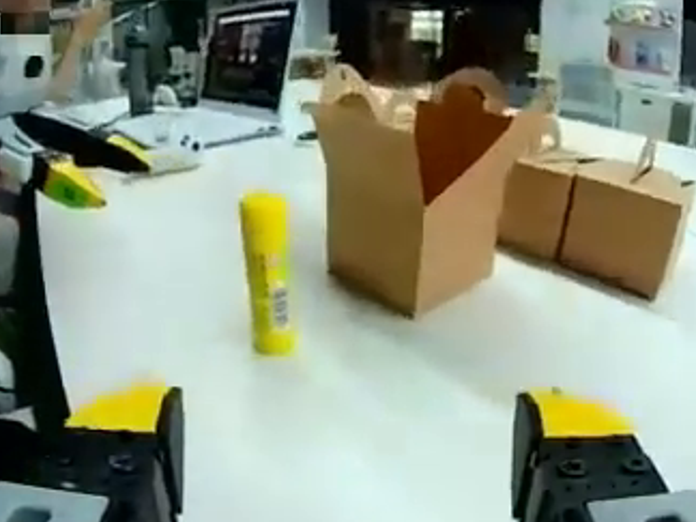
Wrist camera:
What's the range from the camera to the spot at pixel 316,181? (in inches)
22.5

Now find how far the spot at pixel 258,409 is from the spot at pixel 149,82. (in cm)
112.6

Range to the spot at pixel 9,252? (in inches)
30.1

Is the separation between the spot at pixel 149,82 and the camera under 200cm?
Yes

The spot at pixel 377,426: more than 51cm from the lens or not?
No

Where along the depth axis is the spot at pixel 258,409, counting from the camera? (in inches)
9.0

